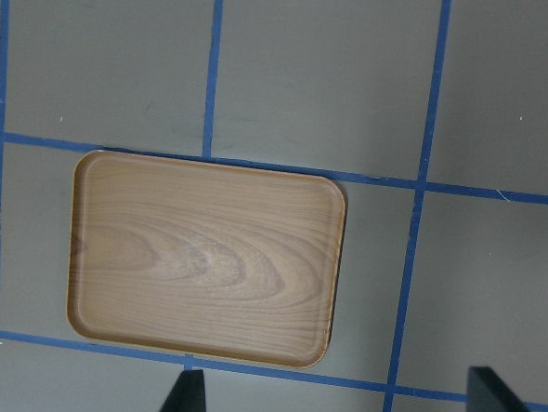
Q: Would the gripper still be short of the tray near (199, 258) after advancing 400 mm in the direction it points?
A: no
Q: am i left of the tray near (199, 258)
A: no
